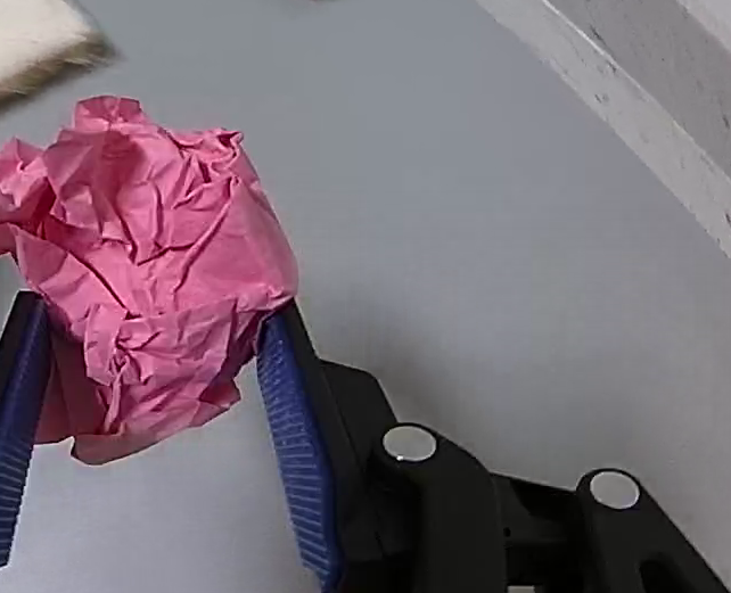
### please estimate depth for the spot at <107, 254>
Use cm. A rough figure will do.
12

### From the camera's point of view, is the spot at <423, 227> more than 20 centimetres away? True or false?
true

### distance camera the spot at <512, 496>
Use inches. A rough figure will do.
3

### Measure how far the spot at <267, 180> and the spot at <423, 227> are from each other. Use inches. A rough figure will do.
3

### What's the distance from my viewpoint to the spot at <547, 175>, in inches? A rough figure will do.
13

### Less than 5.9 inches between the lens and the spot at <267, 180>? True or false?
false

